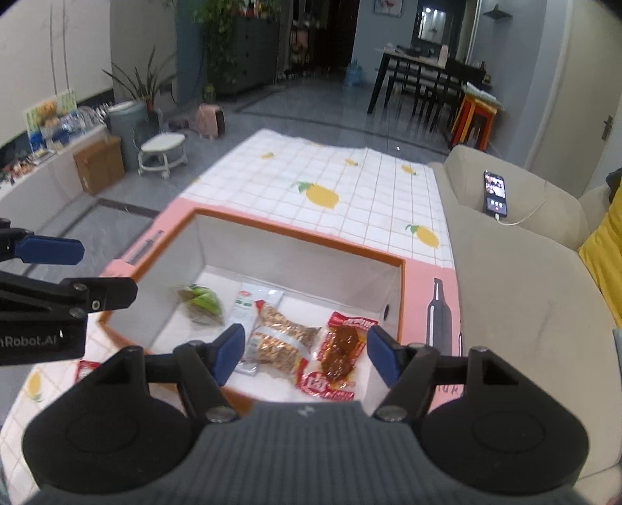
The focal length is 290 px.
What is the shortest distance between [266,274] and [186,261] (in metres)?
0.12

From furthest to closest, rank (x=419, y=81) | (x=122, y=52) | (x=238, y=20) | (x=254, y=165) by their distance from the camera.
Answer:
(x=419, y=81), (x=238, y=20), (x=122, y=52), (x=254, y=165)

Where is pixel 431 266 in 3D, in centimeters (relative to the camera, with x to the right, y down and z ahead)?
(23.0, 0.8, 50.9)

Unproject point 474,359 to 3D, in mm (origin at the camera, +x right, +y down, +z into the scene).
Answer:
(53, 31, 77)

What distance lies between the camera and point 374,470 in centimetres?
3.9

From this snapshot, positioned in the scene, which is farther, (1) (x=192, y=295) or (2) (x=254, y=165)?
(2) (x=254, y=165)

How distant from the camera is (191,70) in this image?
214.9 cm

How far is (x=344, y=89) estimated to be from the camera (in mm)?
3623

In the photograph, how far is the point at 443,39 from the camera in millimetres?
3267

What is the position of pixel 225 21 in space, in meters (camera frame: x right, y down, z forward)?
(-0.767, -2.241, 1.939)

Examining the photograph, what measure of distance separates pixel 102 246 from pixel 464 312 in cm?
126.9

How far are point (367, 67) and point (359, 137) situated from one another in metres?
2.77

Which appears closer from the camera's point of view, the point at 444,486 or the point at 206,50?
the point at 444,486

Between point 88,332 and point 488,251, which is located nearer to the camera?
point 88,332

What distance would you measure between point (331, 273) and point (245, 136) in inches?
72.91

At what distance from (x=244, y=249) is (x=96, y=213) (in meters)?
1.25

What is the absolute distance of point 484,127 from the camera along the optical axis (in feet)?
6.47

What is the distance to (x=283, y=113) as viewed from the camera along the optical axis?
243.5cm

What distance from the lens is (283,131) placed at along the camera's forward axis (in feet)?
6.78

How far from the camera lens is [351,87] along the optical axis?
375.9cm

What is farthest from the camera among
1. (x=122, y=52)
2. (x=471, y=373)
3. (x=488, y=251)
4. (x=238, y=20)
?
(x=238, y=20)

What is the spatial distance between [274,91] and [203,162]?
2195 mm

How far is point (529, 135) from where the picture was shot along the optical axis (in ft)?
5.31
